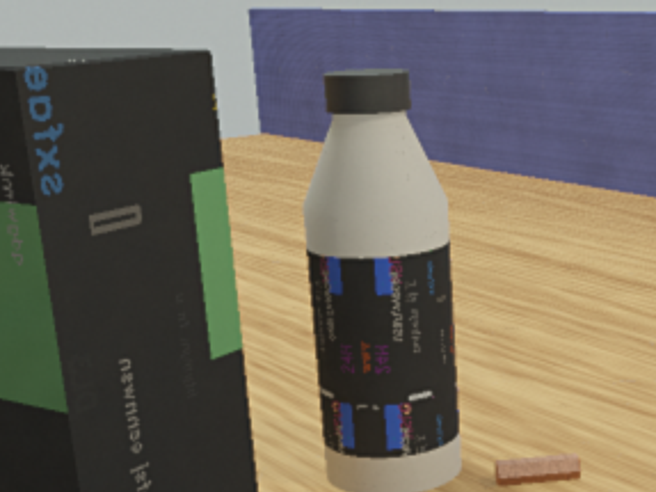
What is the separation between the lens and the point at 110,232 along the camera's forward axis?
1.146 ft

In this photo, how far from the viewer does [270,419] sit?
550mm

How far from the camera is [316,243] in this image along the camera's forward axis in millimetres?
449

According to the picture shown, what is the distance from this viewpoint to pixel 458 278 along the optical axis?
78.2cm

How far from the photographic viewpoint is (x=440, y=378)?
45.4cm

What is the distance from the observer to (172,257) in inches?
14.43

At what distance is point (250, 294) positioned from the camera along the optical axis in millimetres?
779
